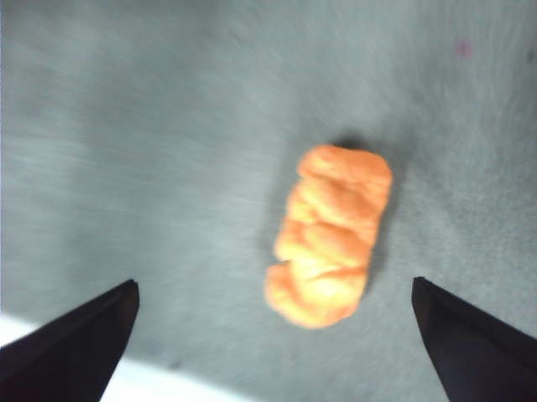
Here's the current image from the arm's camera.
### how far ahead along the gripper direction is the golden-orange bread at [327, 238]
I'd say 0.088 m.

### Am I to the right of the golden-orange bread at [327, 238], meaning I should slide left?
no

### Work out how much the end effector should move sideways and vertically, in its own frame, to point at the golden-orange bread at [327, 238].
It's 0.029 m to the right and 0.026 m down in the gripper's frame.

